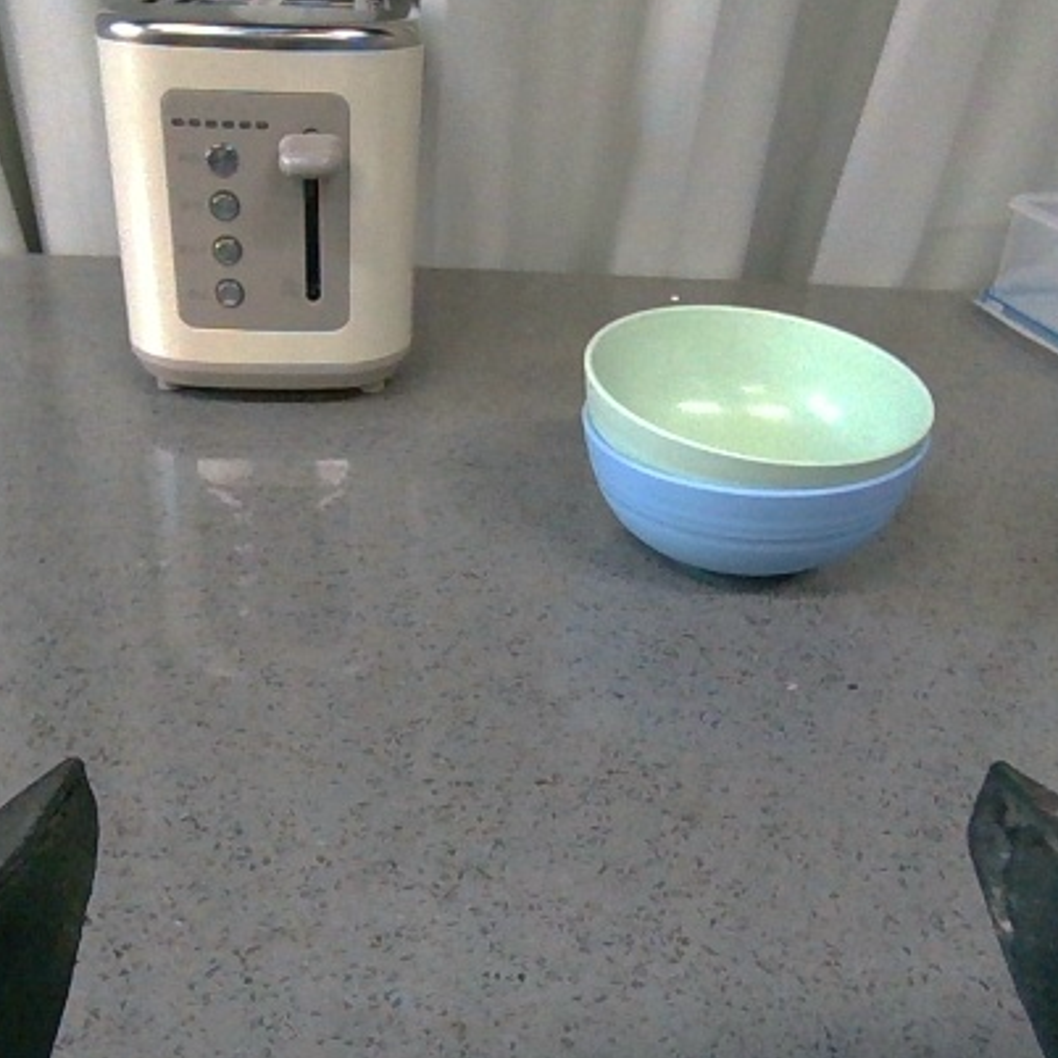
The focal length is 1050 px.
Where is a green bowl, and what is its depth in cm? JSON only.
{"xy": [756, 388], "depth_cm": 48.8}
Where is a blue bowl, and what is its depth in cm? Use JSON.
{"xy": [743, 525], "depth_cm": 38.9}
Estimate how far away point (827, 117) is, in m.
0.745
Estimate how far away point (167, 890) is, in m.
0.286
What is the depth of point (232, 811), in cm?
31.2
